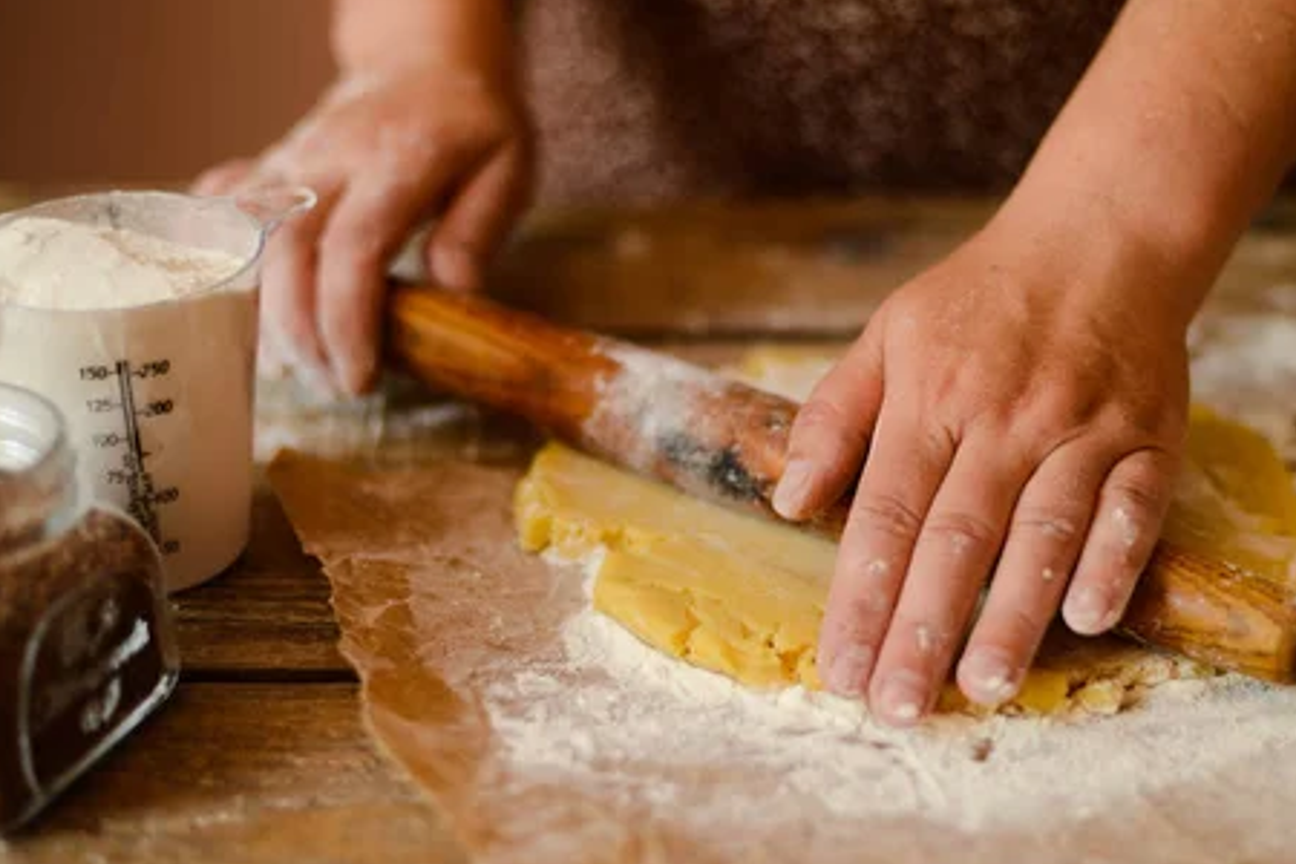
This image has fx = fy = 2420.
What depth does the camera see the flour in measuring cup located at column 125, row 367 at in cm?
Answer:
75.4
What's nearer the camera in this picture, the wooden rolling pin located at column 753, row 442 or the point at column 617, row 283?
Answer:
wooden rolling pin located at column 753, row 442
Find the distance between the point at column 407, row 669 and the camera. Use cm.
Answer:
76.8
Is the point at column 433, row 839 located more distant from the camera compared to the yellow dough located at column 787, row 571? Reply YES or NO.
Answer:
NO
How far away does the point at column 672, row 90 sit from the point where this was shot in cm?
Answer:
110.1
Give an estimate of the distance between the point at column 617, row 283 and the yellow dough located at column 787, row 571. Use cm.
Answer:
25.7
